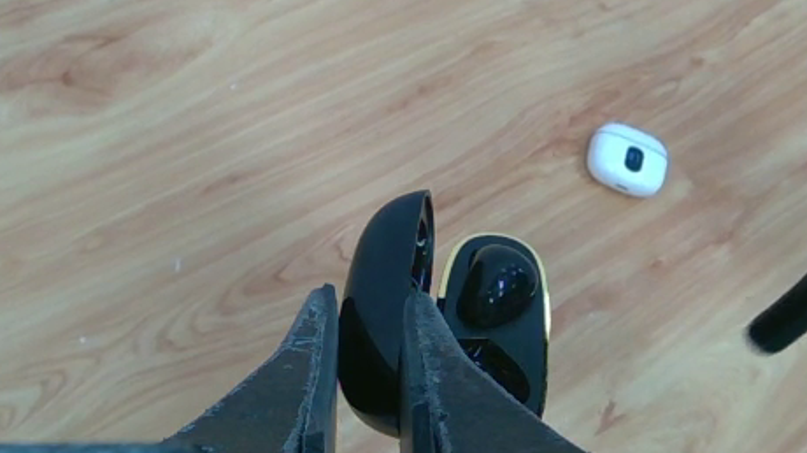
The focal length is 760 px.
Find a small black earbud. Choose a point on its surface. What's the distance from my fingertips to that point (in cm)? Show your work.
Where the fingertips would meet: at (373, 308), depth ≈ 14.9 cm
Small black earbud: at (499, 295), depth ≈ 15.8 cm
Forward = object depth - fingertip depth = 15.8 - 14.9 = 0.9 cm
Right of the fingertips ≈ 2.6 cm
Down from the fingertips ≈ -0.2 cm
Total distance = √(forward² + right² + down²) = √(0.9² + 2.6² + (-0.2)²) = 2.8 cm
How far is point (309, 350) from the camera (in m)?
0.110
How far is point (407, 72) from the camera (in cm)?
52.1
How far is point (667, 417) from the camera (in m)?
0.457
